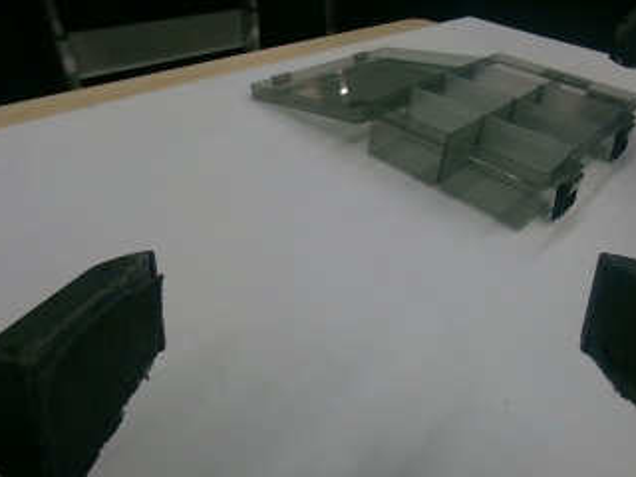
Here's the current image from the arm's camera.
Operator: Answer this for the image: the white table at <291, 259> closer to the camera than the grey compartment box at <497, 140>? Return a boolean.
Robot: True
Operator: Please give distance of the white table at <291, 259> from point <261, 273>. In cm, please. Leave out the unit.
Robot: 1.9
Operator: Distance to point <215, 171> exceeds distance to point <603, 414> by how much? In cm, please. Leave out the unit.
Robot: 13.0
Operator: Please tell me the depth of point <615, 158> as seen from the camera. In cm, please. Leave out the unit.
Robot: 33.7
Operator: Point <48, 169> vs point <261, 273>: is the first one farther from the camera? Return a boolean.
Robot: True
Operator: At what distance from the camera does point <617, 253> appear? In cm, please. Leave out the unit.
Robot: 25.1
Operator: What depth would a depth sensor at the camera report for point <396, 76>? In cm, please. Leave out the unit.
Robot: 45.8
